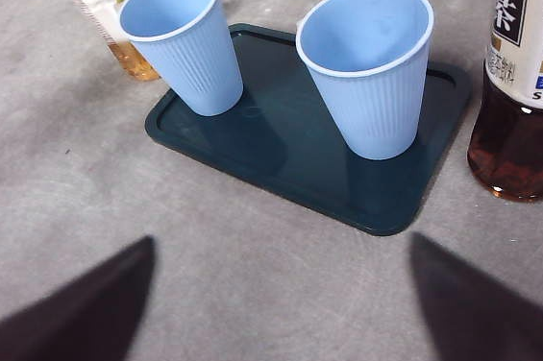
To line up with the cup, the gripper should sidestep right.
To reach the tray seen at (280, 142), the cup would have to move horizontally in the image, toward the left.
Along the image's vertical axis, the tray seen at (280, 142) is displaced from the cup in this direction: down.
